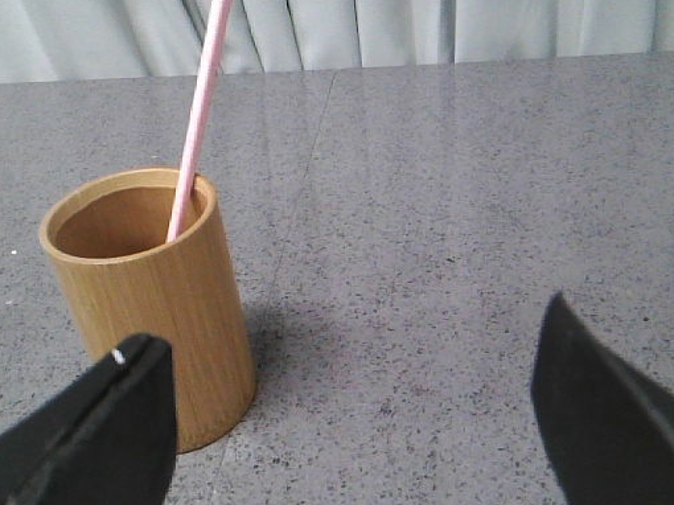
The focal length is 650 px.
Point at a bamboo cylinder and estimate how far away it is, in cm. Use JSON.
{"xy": [157, 299], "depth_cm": 29.1}
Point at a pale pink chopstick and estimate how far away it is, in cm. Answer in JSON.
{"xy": [198, 109], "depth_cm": 32.4}
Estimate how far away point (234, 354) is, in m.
0.340
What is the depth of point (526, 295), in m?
0.422
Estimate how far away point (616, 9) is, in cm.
70.3
